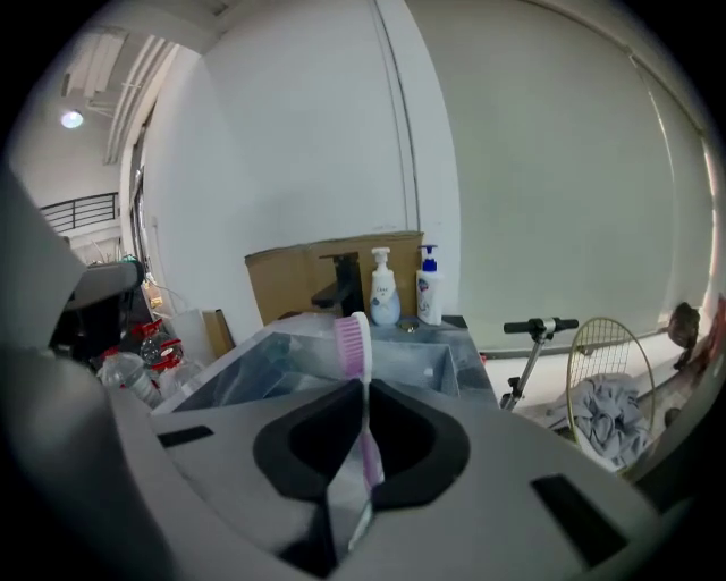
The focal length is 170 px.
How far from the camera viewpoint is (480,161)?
36.1 centimetres

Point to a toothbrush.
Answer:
[354, 344]

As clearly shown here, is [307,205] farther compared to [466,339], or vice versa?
[307,205]

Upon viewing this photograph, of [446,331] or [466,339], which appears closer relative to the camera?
[466,339]

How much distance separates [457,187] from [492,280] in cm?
30.8

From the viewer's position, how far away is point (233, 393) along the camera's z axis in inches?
10.89

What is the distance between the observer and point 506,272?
44.1 cm

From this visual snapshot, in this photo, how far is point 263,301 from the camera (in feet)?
1.933

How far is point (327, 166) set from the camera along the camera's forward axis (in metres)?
0.397

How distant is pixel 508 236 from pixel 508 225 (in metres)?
0.034

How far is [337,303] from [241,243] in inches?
21.80

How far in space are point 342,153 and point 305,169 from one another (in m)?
0.116

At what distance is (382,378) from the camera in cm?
35.3

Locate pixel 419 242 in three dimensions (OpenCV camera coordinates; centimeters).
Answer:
(12.0, -11.4, 36.9)

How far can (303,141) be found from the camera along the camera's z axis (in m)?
0.386

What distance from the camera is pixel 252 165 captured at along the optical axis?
17.46 inches

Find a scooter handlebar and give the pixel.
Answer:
[541,327]

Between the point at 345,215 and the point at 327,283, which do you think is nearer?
the point at 345,215

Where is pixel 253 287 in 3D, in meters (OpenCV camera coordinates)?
(-0.433, -0.019, 0.590)
